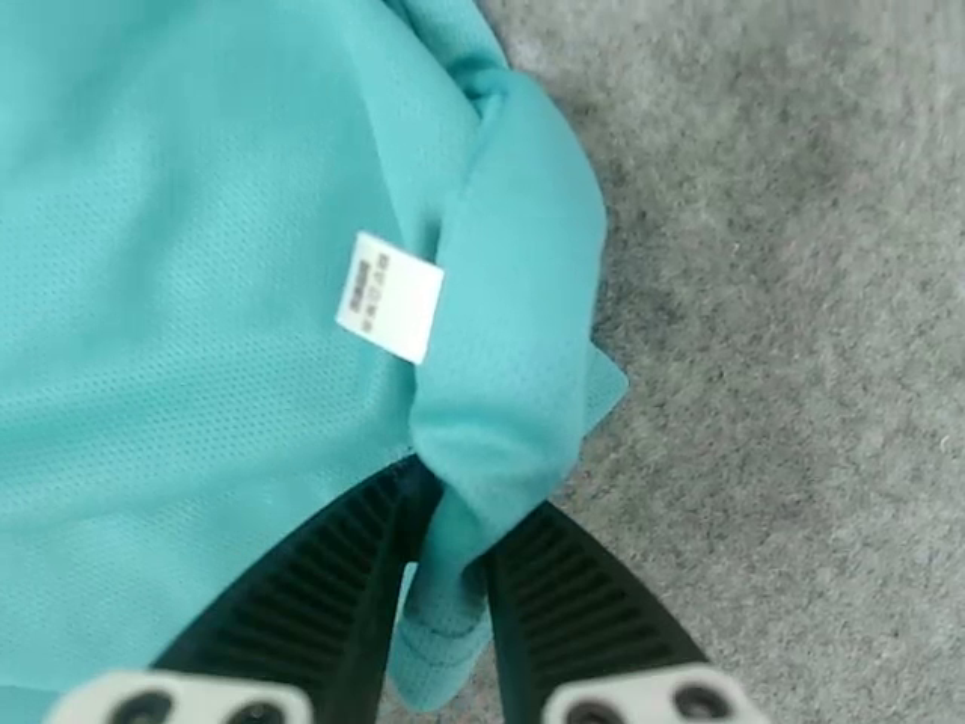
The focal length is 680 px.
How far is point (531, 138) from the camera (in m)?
0.118
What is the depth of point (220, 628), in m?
0.085
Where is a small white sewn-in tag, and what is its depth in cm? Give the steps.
Location: (389, 299)
Opposite edges: (378, 345), (402, 250)
Size in the image = sqrt((402 - 378)**2 + (345 - 250)**2) = 98 px
Actual size ~ 1.8 cm
Distance = focal length * actual size / size in the image = 680 * 1.8 / 98 = 12.5 cm
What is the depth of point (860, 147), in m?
0.168
